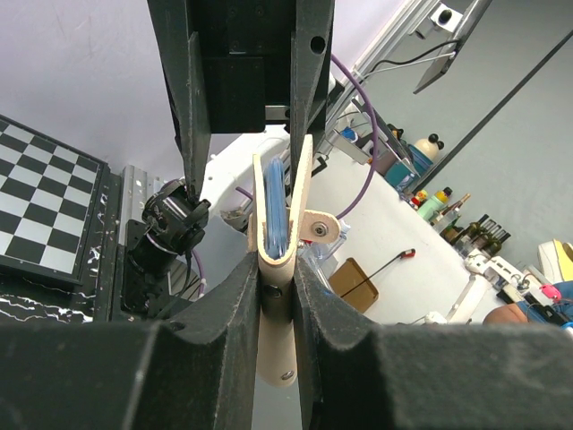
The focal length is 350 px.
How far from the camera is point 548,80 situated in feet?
8.353

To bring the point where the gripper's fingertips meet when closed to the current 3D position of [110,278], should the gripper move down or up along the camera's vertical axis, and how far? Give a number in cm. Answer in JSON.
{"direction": "down", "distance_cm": 6.7}

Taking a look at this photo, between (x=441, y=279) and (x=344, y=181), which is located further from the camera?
(x=344, y=181)

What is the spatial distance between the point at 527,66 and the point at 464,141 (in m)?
0.702

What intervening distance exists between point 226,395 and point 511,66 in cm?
343.7

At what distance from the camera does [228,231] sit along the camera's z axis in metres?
0.825

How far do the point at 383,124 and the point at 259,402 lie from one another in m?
0.574

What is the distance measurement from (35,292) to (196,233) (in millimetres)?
201

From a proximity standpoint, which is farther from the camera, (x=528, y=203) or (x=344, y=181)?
(x=344, y=181)

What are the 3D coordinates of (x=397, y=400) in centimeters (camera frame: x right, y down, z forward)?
(1.0, 1.5, 2.9)

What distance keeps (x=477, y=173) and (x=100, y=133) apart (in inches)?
107.21

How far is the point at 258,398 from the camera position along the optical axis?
19.65 inches

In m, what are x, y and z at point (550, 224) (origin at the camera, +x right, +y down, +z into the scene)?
(1.794, 0.043, 2.299)

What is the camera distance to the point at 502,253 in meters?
2.384

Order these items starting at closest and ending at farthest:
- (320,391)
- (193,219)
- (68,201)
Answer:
(320,391)
(193,219)
(68,201)

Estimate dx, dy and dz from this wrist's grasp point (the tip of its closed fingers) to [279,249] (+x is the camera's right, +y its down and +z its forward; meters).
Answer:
(0.002, -0.007, -0.030)

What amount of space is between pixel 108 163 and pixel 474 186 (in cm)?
265.7

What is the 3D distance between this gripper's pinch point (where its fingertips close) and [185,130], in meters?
0.082

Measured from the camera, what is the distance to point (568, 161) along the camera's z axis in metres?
2.341

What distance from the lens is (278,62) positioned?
21.7cm

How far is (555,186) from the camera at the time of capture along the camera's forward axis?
92.27 inches

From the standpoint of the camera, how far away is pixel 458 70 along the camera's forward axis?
2.942 meters

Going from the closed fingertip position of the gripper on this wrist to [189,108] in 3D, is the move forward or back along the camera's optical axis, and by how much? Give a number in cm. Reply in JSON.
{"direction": "forward", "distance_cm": 2.8}

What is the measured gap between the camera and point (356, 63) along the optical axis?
75.5cm

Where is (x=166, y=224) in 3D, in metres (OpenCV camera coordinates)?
(-0.155, 0.009, 0.480)

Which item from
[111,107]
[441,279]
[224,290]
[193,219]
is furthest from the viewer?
[441,279]

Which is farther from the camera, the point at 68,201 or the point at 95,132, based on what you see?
the point at 95,132
